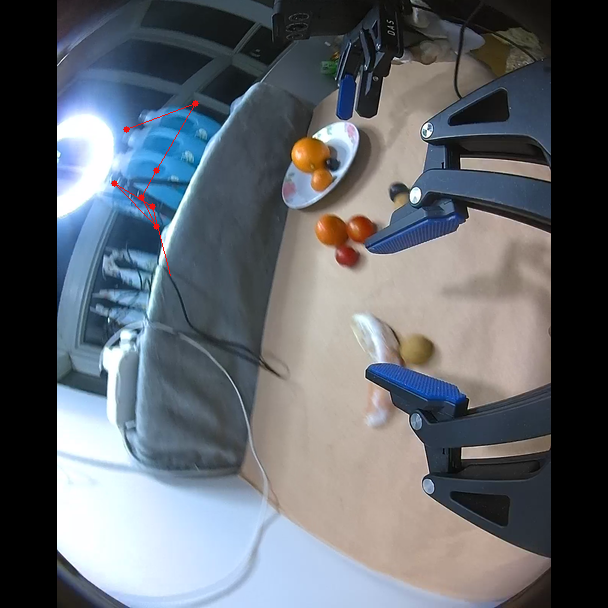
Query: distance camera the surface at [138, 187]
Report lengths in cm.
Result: 35.4 cm
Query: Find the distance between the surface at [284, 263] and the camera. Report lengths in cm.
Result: 38.3 cm
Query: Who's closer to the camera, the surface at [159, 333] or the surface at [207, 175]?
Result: The surface at [159, 333]
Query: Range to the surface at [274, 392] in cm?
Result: 32.2 cm
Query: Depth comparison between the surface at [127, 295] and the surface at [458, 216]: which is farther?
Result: The surface at [127, 295]
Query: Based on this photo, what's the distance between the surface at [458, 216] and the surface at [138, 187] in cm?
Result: 56.1 cm
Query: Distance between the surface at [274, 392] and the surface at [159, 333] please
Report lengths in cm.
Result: 18.6 cm
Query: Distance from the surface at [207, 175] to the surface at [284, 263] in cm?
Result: 20.4 cm
